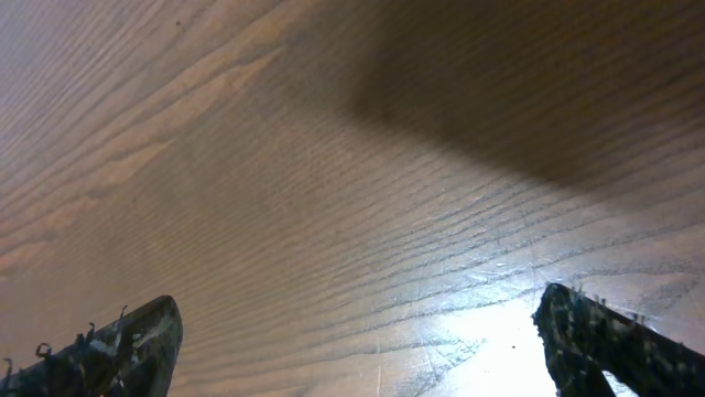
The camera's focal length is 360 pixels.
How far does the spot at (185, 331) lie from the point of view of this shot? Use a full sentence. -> In camera coordinates, the spot at (185, 331) has a depth of 25.2 cm.
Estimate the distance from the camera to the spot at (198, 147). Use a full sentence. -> The picture puts the spot at (198, 147) at a depth of 22.6 cm.
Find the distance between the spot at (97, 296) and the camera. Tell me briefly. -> The spot at (97, 296) is at a depth of 28.8 cm.
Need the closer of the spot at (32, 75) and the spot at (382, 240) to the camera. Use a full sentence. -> Of the spot at (382, 240) and the spot at (32, 75), the one nearer the lens is the spot at (382, 240).
